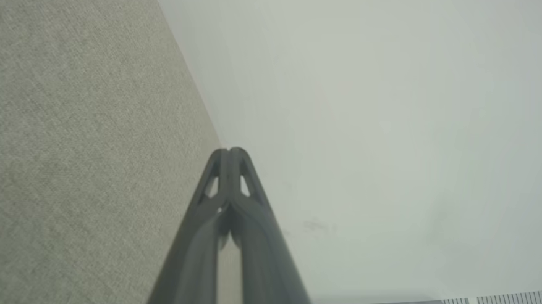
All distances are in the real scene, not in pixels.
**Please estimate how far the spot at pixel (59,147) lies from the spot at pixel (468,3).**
60.8 cm

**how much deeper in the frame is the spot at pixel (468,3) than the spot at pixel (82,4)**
30.5 cm

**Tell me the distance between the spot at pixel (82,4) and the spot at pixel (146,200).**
15.3 cm

